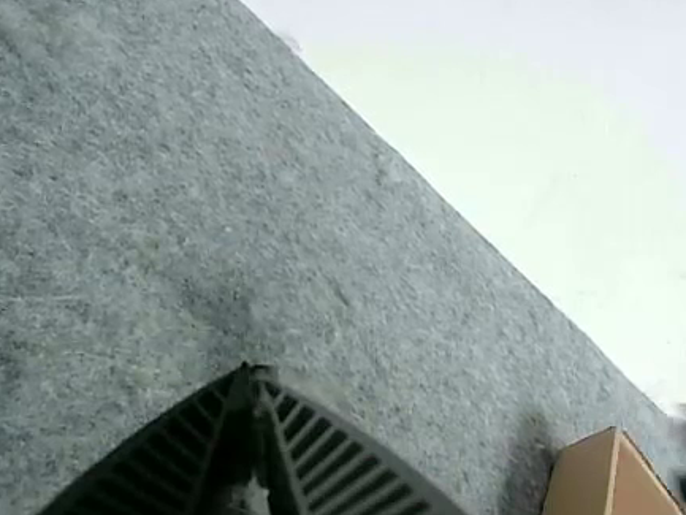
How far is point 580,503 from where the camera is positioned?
362 millimetres

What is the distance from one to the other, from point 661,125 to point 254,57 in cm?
24.4

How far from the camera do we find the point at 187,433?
108mm

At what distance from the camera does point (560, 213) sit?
1.615 feet

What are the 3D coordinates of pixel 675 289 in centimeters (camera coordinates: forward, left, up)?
(52.2, -23.2, -2.3)

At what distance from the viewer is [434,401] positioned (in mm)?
355

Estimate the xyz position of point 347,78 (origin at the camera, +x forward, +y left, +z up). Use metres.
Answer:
(0.445, -0.003, 0.109)

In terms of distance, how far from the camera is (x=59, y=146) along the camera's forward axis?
0.253 m

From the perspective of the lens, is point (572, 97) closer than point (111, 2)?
No

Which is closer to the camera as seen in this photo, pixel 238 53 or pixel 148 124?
pixel 148 124

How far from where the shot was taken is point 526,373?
1.476ft

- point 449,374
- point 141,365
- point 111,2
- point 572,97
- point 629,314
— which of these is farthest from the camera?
point 629,314

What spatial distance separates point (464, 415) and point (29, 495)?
0.781ft

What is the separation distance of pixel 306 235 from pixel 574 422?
0.235m

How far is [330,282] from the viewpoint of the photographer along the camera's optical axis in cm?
33.9

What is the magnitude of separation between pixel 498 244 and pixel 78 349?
1.163ft

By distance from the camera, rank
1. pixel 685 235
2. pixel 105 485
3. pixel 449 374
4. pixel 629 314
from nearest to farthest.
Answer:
pixel 105 485 → pixel 449 374 → pixel 685 235 → pixel 629 314

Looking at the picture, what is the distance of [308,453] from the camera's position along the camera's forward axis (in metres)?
0.103

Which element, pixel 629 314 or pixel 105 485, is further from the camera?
pixel 629 314

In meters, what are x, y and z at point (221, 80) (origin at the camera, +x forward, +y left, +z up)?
(0.359, 0.061, 0.089)

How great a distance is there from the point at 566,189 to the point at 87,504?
17.04 inches

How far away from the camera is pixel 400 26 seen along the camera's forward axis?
42.2cm

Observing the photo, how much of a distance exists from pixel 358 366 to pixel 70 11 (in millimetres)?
196
